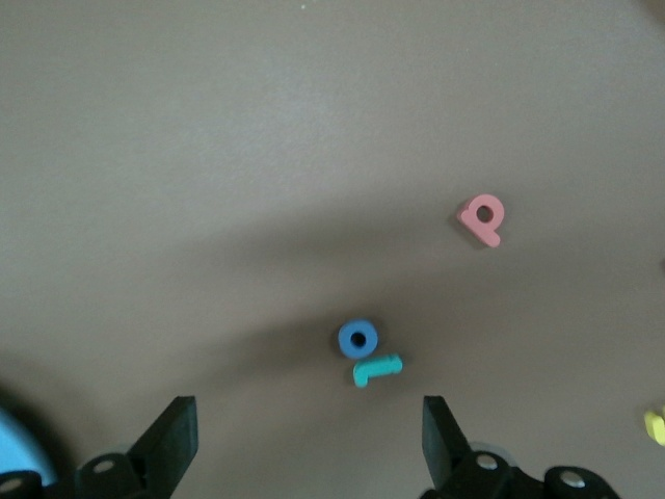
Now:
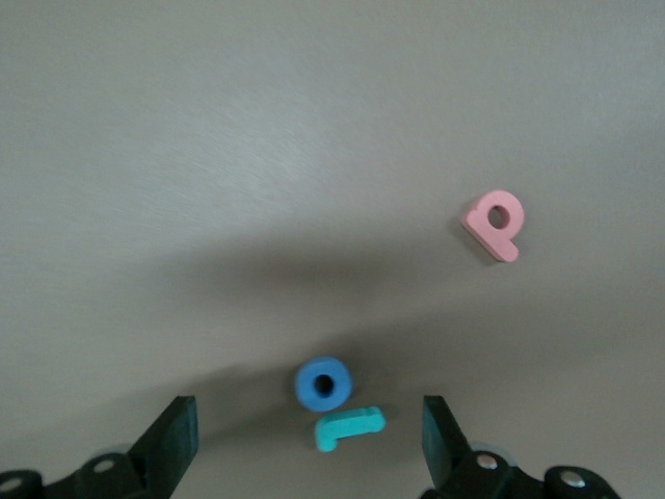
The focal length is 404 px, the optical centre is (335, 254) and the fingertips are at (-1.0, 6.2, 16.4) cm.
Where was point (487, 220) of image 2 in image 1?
[476, 217]
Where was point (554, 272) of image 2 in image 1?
[529, 254]
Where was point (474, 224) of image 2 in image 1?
[466, 219]
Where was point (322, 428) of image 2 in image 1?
[358, 371]
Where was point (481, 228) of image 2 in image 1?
[472, 222]
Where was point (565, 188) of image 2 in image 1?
[537, 190]
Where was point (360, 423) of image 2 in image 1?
[385, 367]
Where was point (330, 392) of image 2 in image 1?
[363, 344]
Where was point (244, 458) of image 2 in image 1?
[302, 392]
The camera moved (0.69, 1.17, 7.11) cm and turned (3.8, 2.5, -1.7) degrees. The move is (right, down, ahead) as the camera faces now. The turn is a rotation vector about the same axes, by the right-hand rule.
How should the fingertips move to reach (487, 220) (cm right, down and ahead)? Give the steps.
In image 1: (476, 217)
Lens distortion: small
With the camera's turn undone = (476, 217) rotated by (-3.8, -2.5, 1.7) degrees = (457, 248)
Shift in x = 457 − 487 = -30 px
Pixels from centre = 457 − 335 = 122 px
Depth = (focal length × move right − pixels from centre × move ahead) ÷ shift = (404 × 0.69 − 122 × 7.11) ÷ (-30) = (278.76 − 867.42) ÷ (-30) = -588.66 ÷ (-30) = 19.6 cm
Right of the camera = (x − centre x) × depth ÷ focal length = (487 − 335) × 19.6 ÷ 404 = 7.4 cm
Down from the camera = (y − centre y) × depth ÷ focal length = (220 − 254) × 19.6 ÷ 404 = -1.6 cm
From the fingertips = (right, down, depth) − fingertips = (7.4, -1.6, 19.6) − (-1.0, 6.2, 16.4) = (8.4, -7.8, 3.2) cm
Between the fingers? no
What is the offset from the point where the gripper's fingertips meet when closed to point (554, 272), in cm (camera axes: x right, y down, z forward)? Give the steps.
In image 1: (529, 254)
Lens distortion: small
With the camera's turn undone = (529, 254) rotated by (-3.8, -2.5, 1.7) degrees = (508, 286)
Shift in x = 508 − 554 = -46 px
Pixels from centre = 508 − 335 = 173 px
Depth = (focal length × move right − pixels from centre × move ahead) ÷ shift = (404 × 0.69 − 173 × 7.11) ÷ (-46) = (278.76 − 1230.03) ÷ (-46) = -951.27 ÷ (-46) = 20.7 cm
Right of the camera = (x − centre x) × depth ÷ focal length = (554 − 335) × 20.7 ÷ 404 = 11.2 cm
Down from the camera = (y − centre y) × depth ÷ focal length = (272 − 254) × 20.7 ÷ 404 = 0.9 cm
From the fingertips = (right, down, depth) − fingertips = (11.2, 0.9, 20.7) − (-1.0, 6.2, 16.4) = (12.2, -5.3, 4.3) cm
Between the fingers? no
